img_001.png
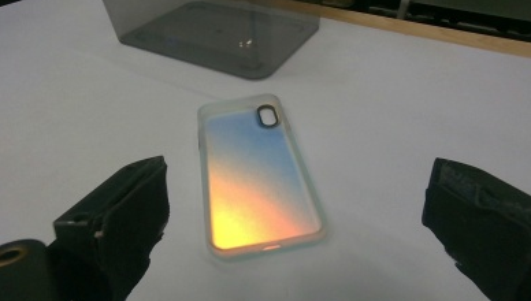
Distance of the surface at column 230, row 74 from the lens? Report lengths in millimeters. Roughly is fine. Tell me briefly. Roughly 319 mm from the viewpoint.
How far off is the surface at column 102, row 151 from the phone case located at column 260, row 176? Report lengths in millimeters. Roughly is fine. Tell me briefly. About 134 mm.
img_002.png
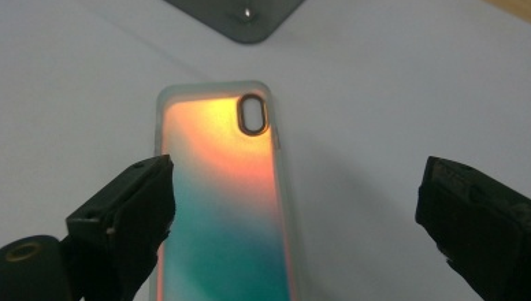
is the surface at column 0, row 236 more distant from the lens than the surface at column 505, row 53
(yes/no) no
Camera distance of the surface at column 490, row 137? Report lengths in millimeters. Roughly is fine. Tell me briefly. That's 212 mm.
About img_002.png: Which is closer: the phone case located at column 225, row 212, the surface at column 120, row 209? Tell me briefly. The surface at column 120, row 209 sits closer.
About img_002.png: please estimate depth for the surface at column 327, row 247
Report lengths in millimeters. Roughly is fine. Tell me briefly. It's 169 mm away.
